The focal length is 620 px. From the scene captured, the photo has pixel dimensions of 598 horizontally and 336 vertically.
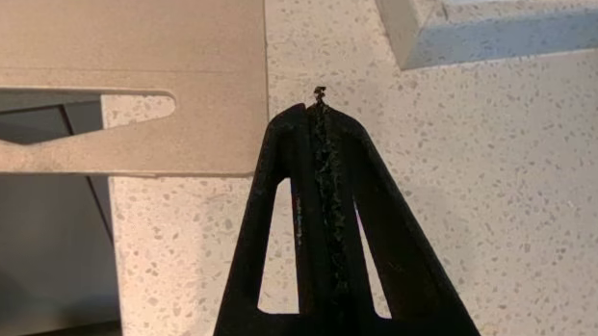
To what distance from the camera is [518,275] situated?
1.075ft

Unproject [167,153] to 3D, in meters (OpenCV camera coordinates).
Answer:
(-0.069, -0.008, 0.315)

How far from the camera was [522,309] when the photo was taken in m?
0.319

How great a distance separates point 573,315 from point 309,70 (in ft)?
0.619

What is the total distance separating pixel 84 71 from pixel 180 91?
0.054m

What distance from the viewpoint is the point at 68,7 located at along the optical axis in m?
0.346

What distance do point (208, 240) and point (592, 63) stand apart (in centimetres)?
27.3

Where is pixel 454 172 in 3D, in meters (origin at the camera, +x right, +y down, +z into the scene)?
(0.084, 0.002, 0.347)

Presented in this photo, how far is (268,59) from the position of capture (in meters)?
0.357

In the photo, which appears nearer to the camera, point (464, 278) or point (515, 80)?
point (464, 278)

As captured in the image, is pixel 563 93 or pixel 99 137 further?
pixel 563 93

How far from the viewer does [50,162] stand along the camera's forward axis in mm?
302

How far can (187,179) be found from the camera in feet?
1.032

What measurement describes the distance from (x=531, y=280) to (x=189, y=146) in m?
0.188

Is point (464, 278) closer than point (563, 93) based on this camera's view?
Yes

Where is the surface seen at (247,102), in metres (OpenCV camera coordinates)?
(-0.029, -0.036, 0.336)

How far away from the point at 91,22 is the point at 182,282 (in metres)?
0.160

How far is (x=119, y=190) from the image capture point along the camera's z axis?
1.003 ft

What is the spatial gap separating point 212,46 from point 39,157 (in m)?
0.113

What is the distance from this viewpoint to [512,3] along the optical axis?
352 millimetres

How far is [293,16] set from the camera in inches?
14.71
